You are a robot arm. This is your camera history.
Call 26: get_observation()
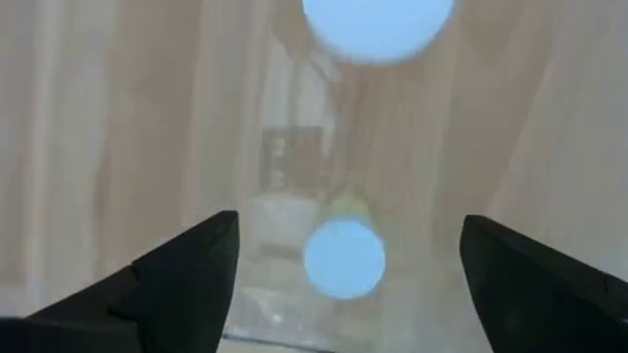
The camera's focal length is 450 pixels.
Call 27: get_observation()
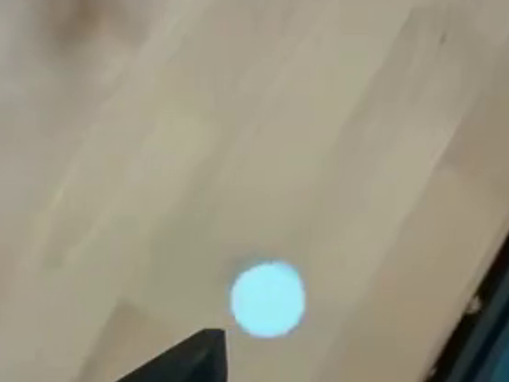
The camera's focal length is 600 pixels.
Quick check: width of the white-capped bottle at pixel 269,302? 2.6 cm
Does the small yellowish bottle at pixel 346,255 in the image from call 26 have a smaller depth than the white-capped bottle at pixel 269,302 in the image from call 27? yes
